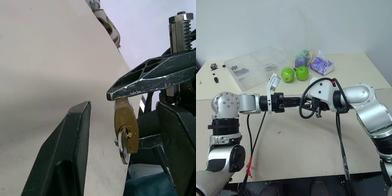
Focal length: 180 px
How far back from the lens is the spot at (67,16)?

About 0.393 meters

If I drew a straight line from the brass padlock at (125,125) to the key at (122,147), how long would it be?

About 0.012 meters

Range to the key at (122,147)?

About 0.096 meters

Need depth of the brass padlock at (125,125) from the camera.

About 0.094 meters

For this image, determine the depth of the spot at (18,86).

About 0.233 meters

